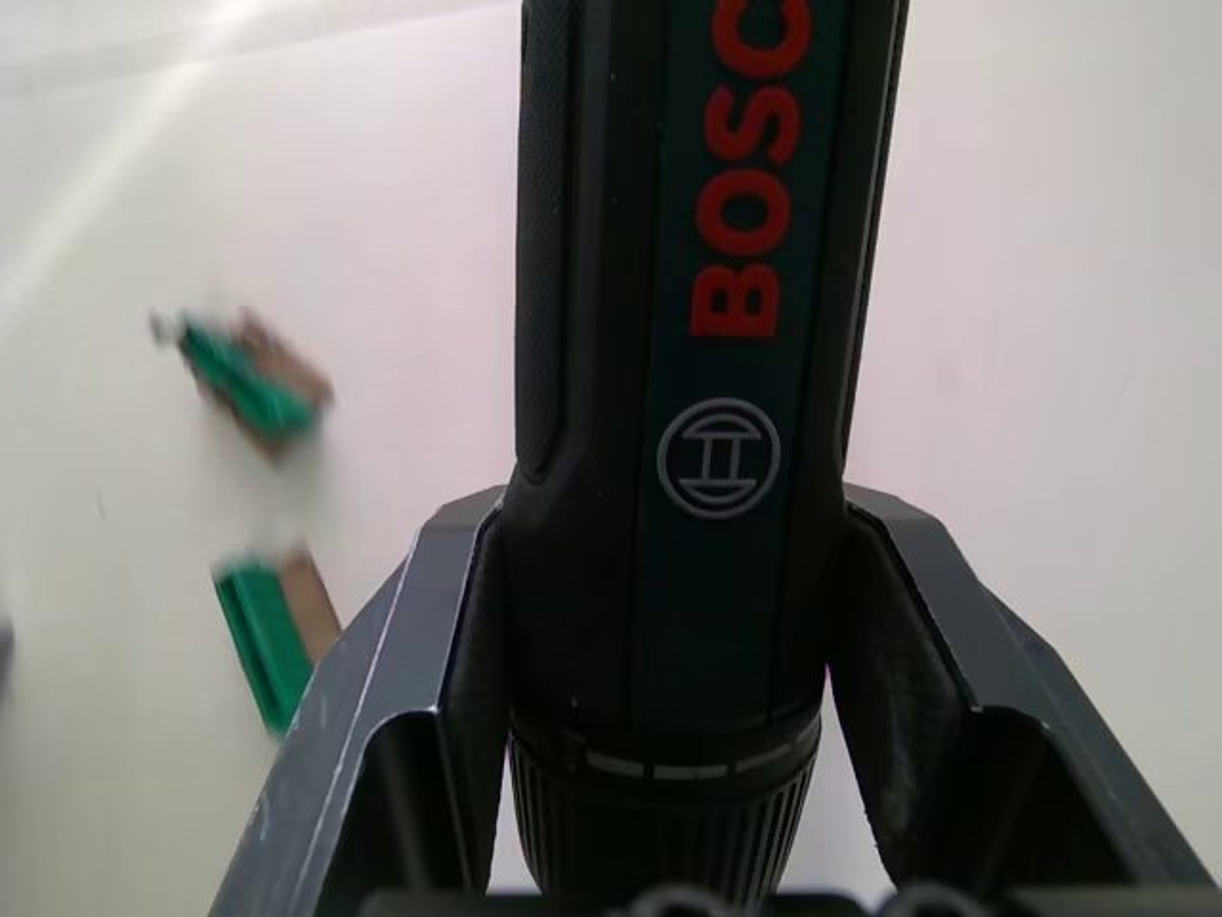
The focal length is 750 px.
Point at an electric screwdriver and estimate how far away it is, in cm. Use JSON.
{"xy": [701, 142], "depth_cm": 6.0}
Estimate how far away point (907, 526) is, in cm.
7.7
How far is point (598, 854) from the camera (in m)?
0.08
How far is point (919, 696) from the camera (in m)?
0.07
